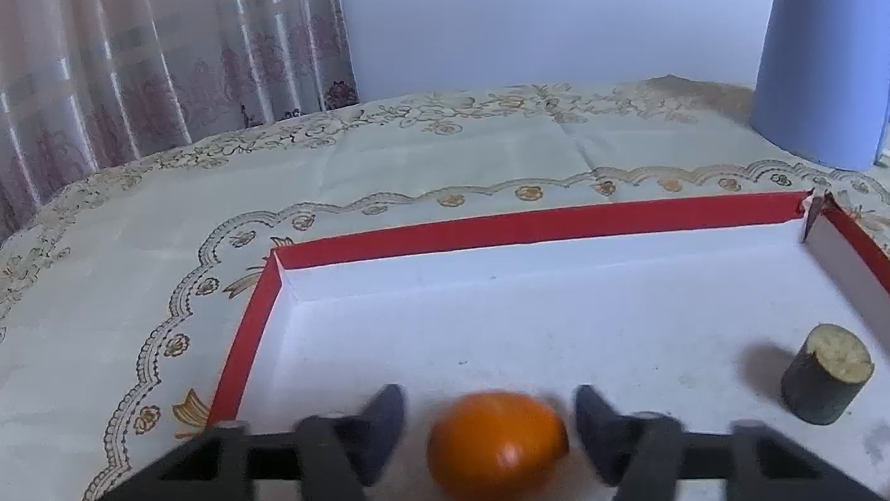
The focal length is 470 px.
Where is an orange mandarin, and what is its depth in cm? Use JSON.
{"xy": [497, 448], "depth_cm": 12.5}
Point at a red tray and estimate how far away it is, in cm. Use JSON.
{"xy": [537, 221], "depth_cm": 23.1}
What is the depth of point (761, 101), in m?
0.392
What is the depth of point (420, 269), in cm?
23.4
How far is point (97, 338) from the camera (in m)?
0.223
